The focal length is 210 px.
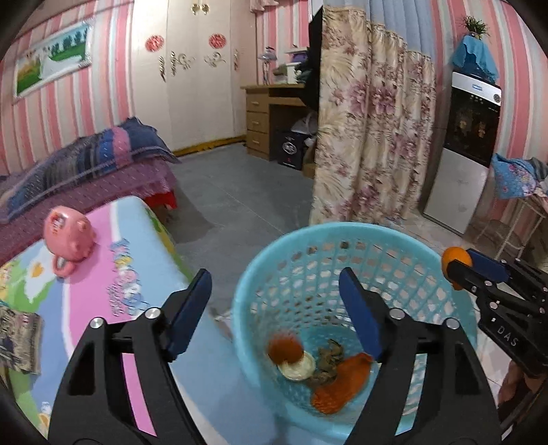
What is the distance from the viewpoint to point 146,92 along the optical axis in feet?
5.330

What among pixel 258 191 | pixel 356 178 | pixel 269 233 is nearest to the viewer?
pixel 356 178

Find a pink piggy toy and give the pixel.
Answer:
(69, 236)

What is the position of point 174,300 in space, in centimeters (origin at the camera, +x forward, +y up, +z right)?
(8.0, -3.6, -4.3)

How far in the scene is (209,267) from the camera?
0.883m

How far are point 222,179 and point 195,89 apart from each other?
1.271 m

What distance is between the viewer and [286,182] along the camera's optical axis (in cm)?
159.0

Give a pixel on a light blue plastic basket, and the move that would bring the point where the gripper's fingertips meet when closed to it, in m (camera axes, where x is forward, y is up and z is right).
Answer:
(260, 274), offset (0.079, -0.022, -0.013)

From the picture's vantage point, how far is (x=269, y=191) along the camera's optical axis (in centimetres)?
145.7

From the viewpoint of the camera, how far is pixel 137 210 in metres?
0.326

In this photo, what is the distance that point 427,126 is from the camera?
770mm

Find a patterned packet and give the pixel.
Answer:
(21, 339)

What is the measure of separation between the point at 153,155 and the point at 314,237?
898 millimetres

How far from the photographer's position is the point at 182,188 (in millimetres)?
1533

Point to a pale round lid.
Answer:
(298,368)

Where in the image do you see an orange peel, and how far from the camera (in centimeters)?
[343, 383], 25.6 centimeters

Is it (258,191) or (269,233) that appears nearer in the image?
(269,233)

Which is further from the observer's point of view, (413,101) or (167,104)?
(167,104)

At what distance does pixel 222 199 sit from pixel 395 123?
1.104 meters

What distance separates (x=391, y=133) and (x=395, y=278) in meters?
0.645

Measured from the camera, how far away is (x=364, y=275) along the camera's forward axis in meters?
0.288

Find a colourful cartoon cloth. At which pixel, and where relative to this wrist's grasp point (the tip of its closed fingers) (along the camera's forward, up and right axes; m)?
(113, 294), offset (0.045, -0.052, -0.180)

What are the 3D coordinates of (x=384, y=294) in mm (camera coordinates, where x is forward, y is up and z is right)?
(278, -117, 169)
